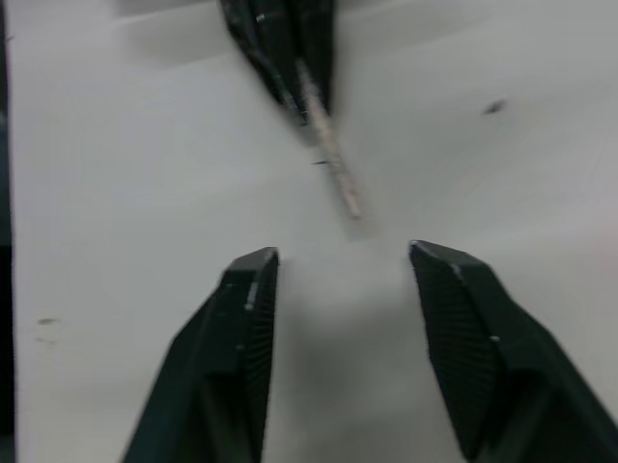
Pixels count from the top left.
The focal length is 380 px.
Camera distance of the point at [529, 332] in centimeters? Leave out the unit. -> 6.1
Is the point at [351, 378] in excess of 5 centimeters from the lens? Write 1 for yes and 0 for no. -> 1
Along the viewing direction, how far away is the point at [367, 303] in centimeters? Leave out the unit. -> 10.5
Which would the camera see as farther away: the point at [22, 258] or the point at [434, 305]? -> point at [22, 258]
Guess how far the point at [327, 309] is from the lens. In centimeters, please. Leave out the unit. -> 10.5
